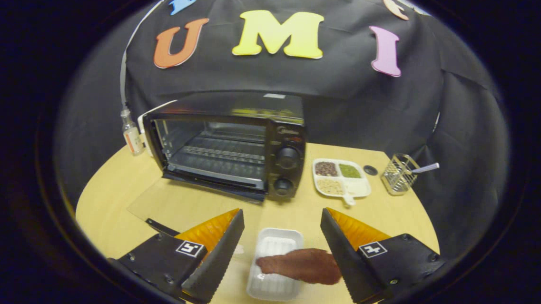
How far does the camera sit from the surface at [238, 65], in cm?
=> The camera is 51.9 cm from the surface at [238, 65].
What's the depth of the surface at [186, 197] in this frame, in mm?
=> The camera is 316 mm from the surface at [186, 197].
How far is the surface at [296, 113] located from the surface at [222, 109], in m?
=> About 0.132 m.
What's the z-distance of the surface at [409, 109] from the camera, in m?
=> It's about 0.466 m away.
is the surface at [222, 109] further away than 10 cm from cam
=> Yes.
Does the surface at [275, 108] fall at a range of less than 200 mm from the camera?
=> No.
